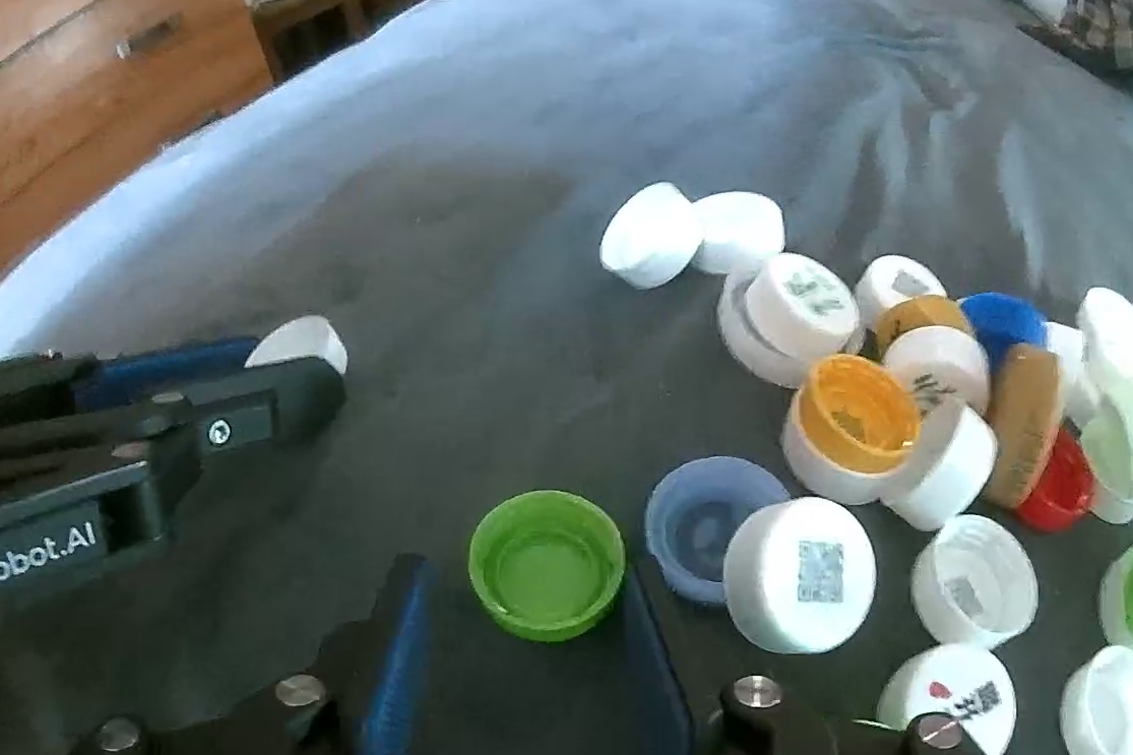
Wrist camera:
How far is the round green plastic bottle cap from me, looking through this camera?
Options: 4.9 inches | 2.4 inches | 9.7 inches | 1.2 inches
4.9 inches
I'm about to grab the round green plastic bottle cap. How wide is it?
Options: 2.2 inches | 0.7 inches | 1.2 inches | 3.9 inches
1.2 inches
